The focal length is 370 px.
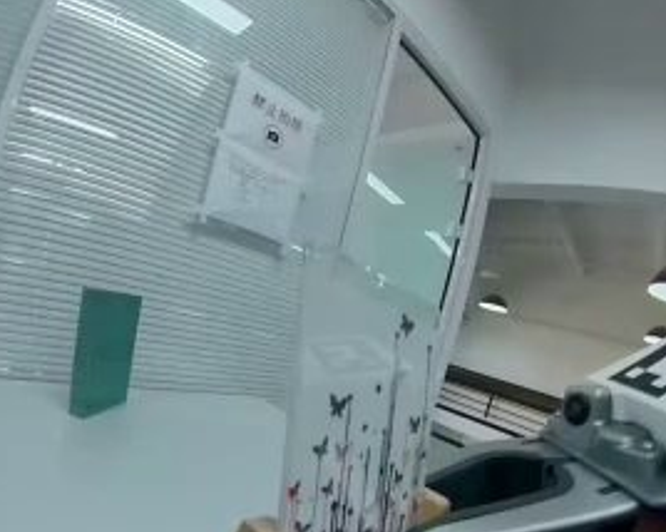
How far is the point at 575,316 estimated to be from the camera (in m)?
5.208

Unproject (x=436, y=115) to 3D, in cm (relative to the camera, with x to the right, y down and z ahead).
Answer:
(51.3, -76.0, 192.2)

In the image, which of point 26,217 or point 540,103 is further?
point 540,103

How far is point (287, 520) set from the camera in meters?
0.093

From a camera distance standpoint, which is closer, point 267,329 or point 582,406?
point 582,406

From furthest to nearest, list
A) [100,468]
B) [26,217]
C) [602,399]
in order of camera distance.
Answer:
[26,217]
[100,468]
[602,399]

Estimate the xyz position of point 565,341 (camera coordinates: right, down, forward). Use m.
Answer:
(3.489, 0.947, 5.207)

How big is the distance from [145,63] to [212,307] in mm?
683

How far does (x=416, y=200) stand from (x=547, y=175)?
0.868 m

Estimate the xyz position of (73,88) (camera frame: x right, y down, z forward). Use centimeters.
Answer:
(-58.3, -45.9, 77.7)

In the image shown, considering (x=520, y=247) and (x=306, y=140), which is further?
(x=520, y=247)

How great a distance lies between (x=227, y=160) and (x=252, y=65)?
321 millimetres

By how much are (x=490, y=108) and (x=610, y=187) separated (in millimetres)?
784

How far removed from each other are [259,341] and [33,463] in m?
0.815

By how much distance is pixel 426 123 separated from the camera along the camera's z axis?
1.859 meters

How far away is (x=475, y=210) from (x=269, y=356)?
1.505 meters

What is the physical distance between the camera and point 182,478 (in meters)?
0.479

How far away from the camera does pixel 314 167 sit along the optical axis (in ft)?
4.264

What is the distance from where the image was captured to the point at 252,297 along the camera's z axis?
114.5cm

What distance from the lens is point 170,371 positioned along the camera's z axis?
0.949 metres

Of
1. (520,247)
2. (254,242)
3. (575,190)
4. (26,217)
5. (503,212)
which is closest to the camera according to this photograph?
(26,217)

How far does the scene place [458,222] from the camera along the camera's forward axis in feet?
6.963

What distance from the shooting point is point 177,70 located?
96.5cm
